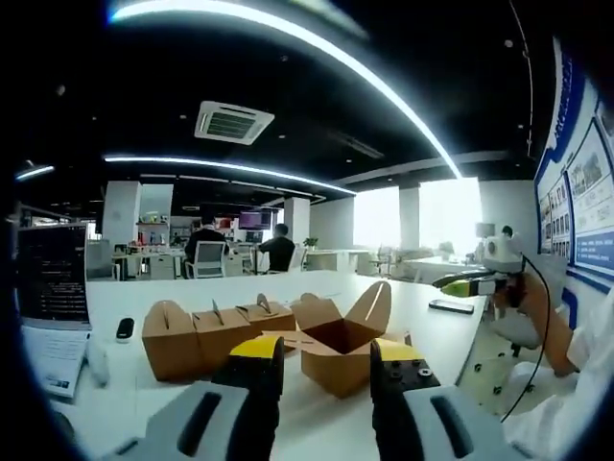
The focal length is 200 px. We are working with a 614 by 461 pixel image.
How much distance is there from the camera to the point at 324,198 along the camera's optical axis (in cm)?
575.4

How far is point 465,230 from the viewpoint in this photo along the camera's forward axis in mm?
3540

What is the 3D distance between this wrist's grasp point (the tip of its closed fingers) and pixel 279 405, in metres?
0.195

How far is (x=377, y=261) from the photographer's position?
4.672 meters

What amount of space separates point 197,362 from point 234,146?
367.6 centimetres

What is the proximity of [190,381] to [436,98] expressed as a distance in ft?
10.133

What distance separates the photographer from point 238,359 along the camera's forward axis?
0.249 feet

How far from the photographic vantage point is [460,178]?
138.03 inches

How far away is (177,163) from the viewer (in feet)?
10.878

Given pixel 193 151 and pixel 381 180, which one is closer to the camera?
pixel 193 151

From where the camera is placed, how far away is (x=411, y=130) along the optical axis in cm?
264.4

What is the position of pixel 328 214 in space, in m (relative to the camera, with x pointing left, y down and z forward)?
(-0.183, -0.923, 5.762)

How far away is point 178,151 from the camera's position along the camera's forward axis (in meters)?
2.699

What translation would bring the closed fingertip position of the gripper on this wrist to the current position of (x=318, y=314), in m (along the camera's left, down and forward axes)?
(0.005, 0.065, 0.209)

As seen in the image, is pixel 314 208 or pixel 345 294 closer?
pixel 345 294

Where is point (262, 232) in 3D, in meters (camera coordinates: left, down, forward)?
(1.047, -0.245, 3.440)

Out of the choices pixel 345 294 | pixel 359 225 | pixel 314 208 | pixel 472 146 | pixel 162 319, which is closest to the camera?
pixel 162 319

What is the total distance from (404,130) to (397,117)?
0.383 metres

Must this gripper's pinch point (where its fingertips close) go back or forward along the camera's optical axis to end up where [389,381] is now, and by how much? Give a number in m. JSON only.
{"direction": "back", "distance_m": 0.062}

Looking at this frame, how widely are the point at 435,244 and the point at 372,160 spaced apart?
228.5cm

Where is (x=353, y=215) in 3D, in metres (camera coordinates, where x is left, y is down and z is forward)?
(-0.838, -0.835, 5.338)

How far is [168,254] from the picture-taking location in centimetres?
244.6

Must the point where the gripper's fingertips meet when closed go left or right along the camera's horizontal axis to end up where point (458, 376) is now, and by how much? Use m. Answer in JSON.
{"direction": "right", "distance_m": 0.236}

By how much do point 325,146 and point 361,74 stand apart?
208.8 centimetres

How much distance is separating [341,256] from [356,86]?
11.306 ft

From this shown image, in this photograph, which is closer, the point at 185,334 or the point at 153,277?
the point at 185,334

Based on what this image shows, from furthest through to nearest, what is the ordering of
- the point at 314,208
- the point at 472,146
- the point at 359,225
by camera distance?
the point at 314,208, the point at 359,225, the point at 472,146
